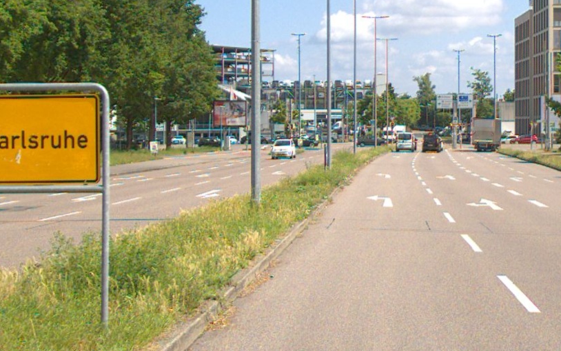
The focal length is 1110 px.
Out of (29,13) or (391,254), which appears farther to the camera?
(29,13)

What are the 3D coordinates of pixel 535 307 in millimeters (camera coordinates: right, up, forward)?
(2414, -1195, 10372)

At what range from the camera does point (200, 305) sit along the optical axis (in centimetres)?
947

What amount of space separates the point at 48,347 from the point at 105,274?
3.41 meters

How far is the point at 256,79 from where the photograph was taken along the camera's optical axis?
2111 cm

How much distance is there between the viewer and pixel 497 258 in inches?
589

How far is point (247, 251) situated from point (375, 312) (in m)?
3.68

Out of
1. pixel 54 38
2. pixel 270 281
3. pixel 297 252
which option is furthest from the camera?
pixel 54 38

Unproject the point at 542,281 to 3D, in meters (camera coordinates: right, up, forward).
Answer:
(3.01, -1.17, 12.56)

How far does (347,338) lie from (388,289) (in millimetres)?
3195

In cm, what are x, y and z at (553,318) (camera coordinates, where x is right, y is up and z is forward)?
(240, -121, 965)

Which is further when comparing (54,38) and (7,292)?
(54,38)

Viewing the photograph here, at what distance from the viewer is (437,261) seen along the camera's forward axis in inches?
581

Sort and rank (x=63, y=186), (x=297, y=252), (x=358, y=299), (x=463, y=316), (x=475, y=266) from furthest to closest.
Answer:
(x=297, y=252)
(x=475, y=266)
(x=358, y=299)
(x=463, y=316)
(x=63, y=186)

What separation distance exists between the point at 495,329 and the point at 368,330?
1.06 metres

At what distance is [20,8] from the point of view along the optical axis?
44.8m

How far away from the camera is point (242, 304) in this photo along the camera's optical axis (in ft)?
34.5

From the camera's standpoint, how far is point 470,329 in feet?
30.0

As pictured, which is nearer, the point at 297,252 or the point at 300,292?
the point at 300,292

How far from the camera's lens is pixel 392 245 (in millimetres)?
16919

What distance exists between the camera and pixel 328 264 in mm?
14214

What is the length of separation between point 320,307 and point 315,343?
6.55ft

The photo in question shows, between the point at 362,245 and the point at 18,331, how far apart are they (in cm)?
1022
